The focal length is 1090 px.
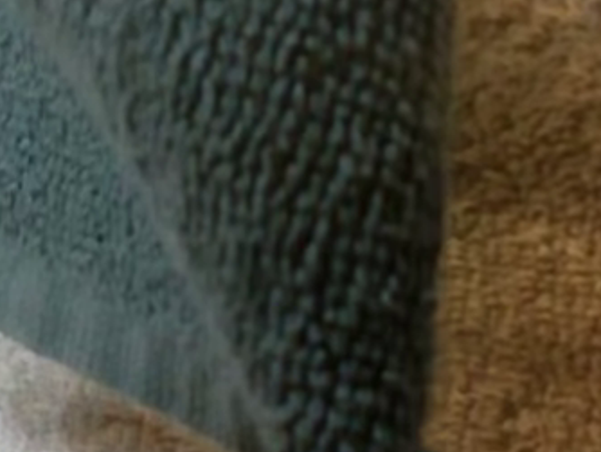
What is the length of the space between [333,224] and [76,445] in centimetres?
7.9

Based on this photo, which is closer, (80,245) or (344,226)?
(344,226)

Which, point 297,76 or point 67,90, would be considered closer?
point 297,76

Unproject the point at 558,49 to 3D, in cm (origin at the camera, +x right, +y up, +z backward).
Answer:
(3.3, 2.3, -14.1)

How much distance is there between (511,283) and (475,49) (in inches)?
1.24

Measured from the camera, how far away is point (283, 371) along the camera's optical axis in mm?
100

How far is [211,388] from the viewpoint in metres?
0.142

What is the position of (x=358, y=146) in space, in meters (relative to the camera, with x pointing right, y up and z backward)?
(0.006, 0.008, -0.105)

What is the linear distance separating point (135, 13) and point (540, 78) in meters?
0.055

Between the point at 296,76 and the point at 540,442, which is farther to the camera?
the point at 540,442

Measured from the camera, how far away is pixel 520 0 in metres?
0.141

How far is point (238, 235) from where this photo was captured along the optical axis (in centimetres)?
10.8

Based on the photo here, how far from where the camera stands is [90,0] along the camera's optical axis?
0.391ft

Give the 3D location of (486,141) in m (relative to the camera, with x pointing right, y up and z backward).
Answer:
(0.024, 0.011, -0.145)

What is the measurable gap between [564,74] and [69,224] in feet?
0.219

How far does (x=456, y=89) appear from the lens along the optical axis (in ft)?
0.466

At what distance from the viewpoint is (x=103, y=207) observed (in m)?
0.139

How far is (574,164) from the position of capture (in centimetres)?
14.3

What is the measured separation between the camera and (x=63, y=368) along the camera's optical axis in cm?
15.7

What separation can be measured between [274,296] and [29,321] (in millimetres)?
59
